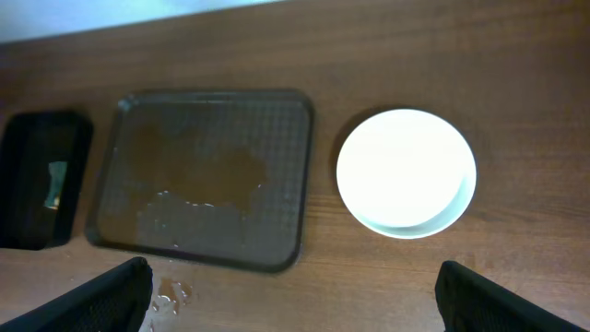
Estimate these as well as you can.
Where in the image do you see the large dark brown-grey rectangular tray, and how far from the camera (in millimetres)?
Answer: (203, 175), 529 millimetres
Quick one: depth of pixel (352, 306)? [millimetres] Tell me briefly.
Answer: From the viewpoint of this photo, pixel (352, 306) is 421 millimetres away.
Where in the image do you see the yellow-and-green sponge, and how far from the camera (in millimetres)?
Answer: I don't see a yellow-and-green sponge.
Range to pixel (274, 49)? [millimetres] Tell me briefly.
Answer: The z-distance from the camera to pixel (274, 49) is 565 millimetres.
